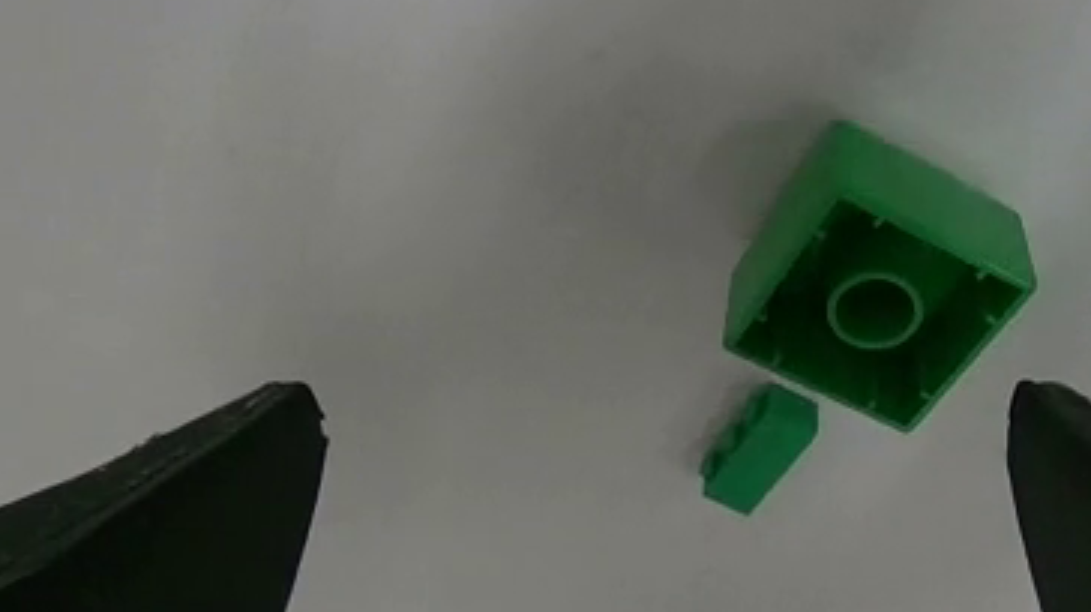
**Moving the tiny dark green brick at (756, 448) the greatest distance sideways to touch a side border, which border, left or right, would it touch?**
Left

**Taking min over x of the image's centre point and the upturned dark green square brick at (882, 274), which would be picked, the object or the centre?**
The centre

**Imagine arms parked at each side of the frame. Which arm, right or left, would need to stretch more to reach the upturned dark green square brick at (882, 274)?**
Left

